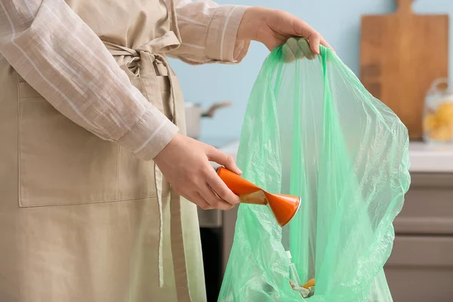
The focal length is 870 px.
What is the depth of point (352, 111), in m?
1.641
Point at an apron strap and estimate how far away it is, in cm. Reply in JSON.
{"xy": [176, 206], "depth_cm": 156.1}
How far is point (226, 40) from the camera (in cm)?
174.1
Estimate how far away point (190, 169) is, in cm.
139.4
